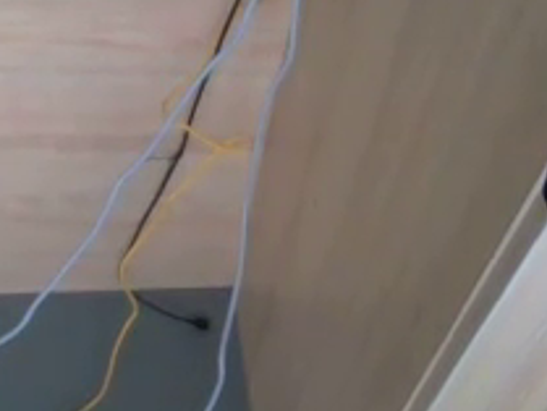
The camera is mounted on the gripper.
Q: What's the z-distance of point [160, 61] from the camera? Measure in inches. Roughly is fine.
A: Approx. 38 inches.
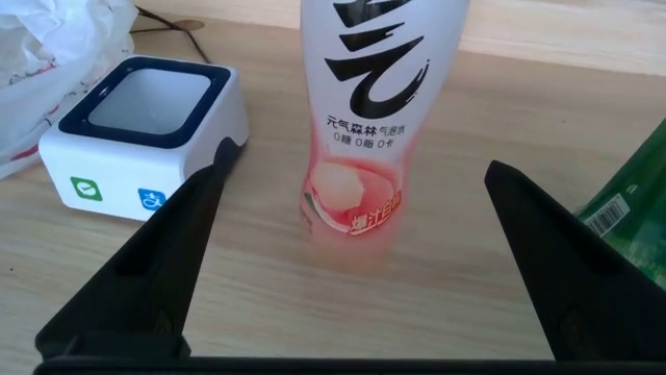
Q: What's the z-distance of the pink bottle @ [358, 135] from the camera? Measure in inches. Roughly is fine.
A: Approx. 6 inches.
